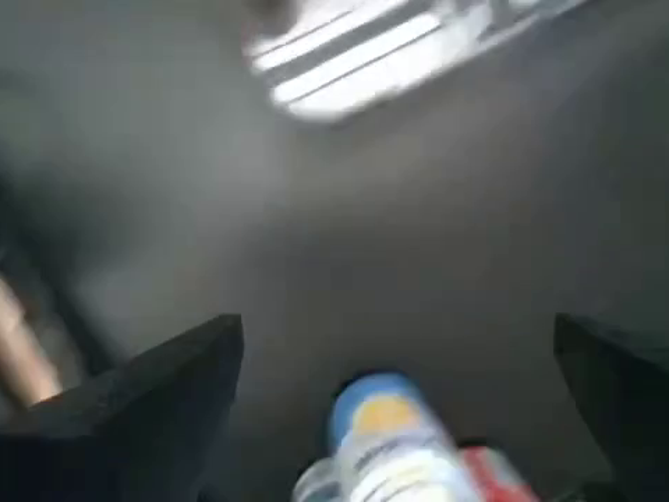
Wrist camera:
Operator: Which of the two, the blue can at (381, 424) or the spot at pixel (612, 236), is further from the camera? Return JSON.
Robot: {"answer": "spot at pixel (612, 236)"}
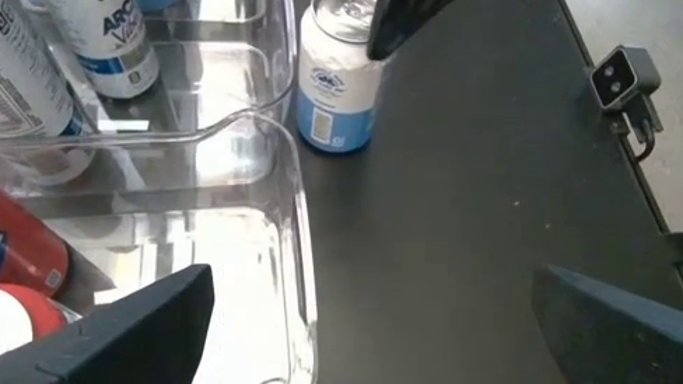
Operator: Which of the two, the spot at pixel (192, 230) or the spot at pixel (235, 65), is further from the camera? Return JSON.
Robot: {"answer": "spot at pixel (235, 65)"}
